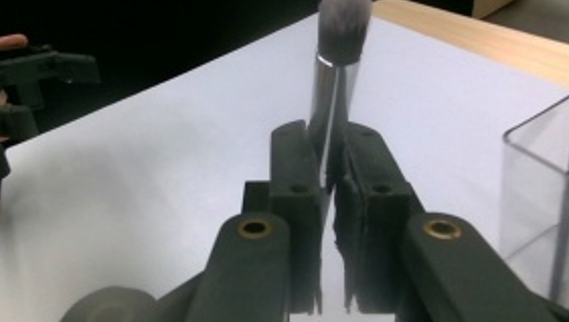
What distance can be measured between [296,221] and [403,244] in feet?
0.060

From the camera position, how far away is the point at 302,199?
0.076 meters

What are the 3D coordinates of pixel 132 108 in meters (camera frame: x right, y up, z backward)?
(-0.191, 0.066, -0.548)

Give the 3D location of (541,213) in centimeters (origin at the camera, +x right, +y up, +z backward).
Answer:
(12.3, -2.5, -21.2)

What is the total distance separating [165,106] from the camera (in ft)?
1.740

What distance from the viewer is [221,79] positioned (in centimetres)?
54.8

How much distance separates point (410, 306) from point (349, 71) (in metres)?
0.043

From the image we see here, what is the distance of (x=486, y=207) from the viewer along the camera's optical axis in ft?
1.004

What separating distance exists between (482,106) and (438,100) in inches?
1.57

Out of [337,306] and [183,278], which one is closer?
[337,306]

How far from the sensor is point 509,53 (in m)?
0.480

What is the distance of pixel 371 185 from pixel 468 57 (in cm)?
43.0

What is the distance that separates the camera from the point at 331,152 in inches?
3.67

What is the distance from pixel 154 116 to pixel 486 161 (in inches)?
14.24

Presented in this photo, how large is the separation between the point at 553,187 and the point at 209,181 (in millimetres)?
279

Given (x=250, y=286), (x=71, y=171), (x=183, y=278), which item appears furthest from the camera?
(x=71, y=171)

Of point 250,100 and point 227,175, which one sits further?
point 250,100

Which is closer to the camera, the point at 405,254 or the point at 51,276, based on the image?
the point at 405,254

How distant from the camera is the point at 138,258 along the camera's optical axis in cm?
34.8

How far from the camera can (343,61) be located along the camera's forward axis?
0.081 meters

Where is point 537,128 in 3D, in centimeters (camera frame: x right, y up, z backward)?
(12.7, 1.6, -21.9)

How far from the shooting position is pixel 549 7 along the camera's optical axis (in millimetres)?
1722

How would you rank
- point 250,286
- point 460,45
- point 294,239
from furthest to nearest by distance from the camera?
point 460,45 > point 294,239 > point 250,286
